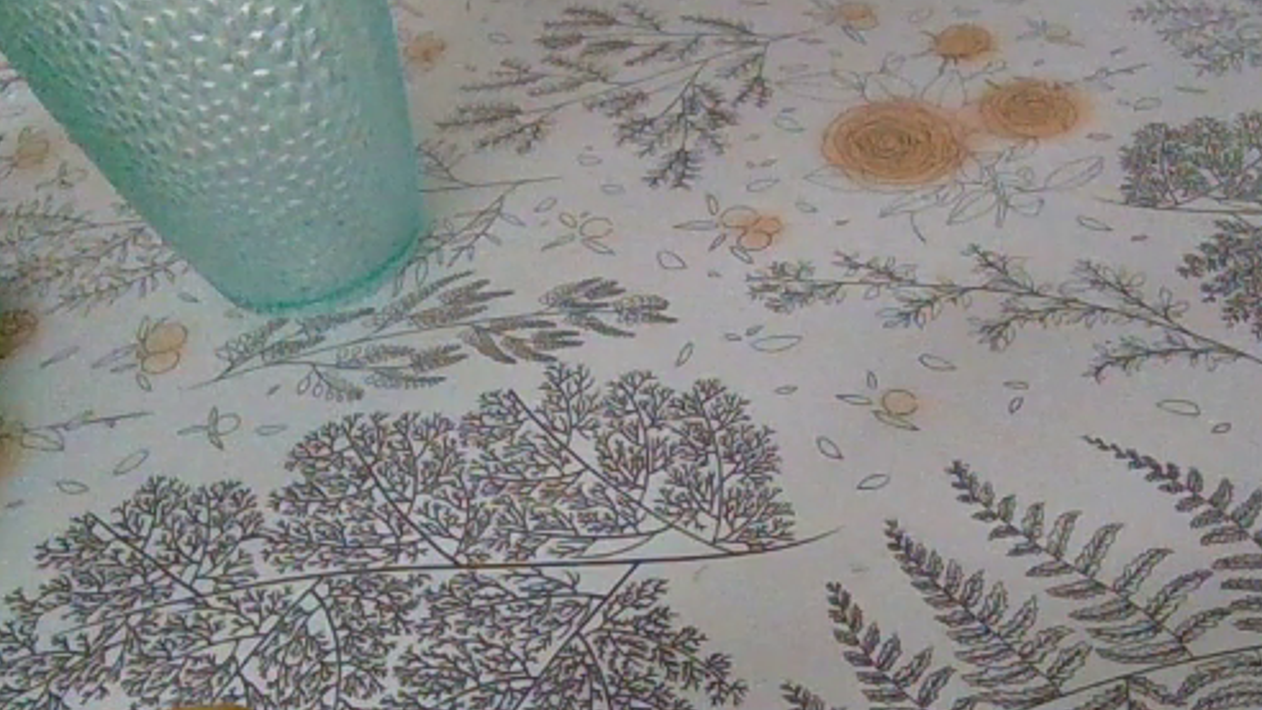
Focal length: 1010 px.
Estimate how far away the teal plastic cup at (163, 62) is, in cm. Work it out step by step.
Actual span ≈ 6.7 cm
Opposite edges: (35, 92), (387, 11)
Span in pixels = sqrt((387 - 35)^2 + (92 - 11)^2) = 361 px
Distance = focal length * actual span / span in pixels = 1010 * 6.7 / 361 = 18.7 cm
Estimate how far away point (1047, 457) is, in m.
0.206
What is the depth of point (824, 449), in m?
0.210
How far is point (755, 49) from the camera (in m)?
0.314
